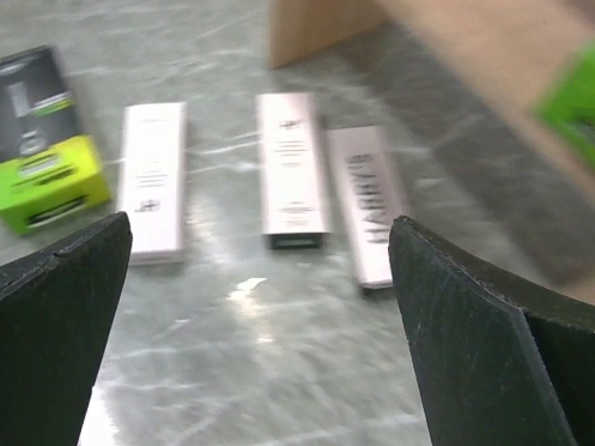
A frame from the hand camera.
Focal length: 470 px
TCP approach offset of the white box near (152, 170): 20.6 centimeters
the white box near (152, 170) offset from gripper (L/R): left: 11.2 centimeters
